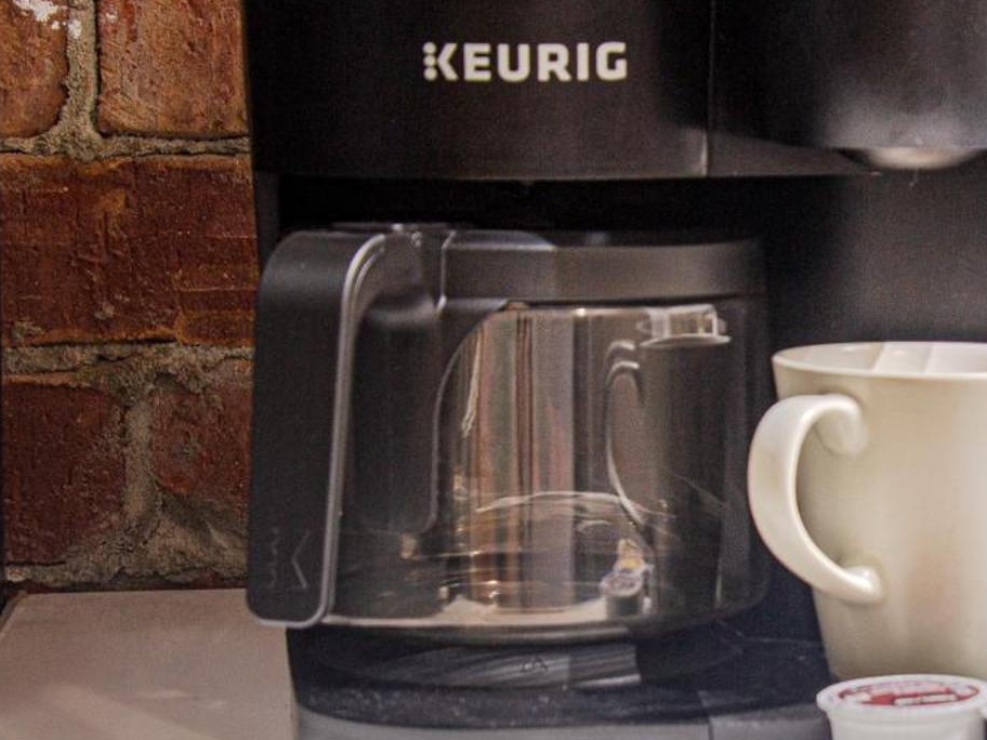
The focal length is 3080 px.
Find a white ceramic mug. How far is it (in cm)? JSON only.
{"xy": [923, 497], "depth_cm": 91.1}
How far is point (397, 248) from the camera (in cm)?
89.1
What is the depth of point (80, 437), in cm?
124.3
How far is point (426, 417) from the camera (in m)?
0.92
